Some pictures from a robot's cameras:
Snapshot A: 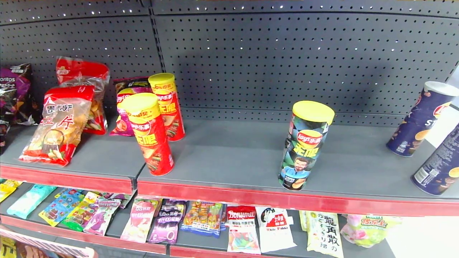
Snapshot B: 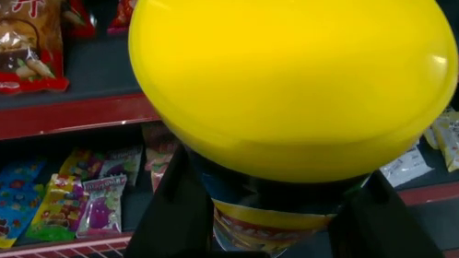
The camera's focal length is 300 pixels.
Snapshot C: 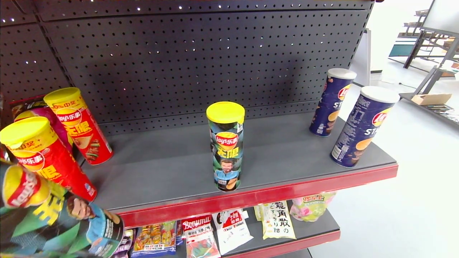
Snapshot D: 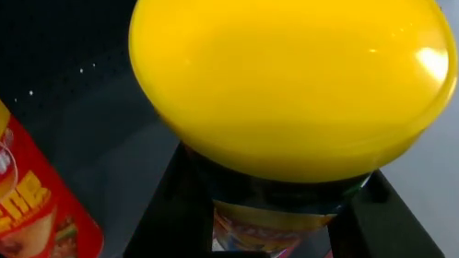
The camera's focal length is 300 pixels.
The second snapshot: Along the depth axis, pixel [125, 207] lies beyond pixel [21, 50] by 34 cm.
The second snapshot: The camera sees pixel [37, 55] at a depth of 41 cm.
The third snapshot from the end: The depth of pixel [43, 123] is 41 cm.
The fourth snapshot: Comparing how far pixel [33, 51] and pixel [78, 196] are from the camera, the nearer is pixel [78, 196].
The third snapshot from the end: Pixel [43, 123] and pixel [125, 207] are 39 cm apart.
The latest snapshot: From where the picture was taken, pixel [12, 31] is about 41 cm away.
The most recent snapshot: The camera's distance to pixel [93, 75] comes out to 50 cm.
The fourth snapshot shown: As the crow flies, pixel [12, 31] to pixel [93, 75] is 12 cm.
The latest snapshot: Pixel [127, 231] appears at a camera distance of 32 cm.
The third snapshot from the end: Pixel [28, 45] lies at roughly 41 cm from the camera.
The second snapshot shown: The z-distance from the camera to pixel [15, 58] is 41 cm.
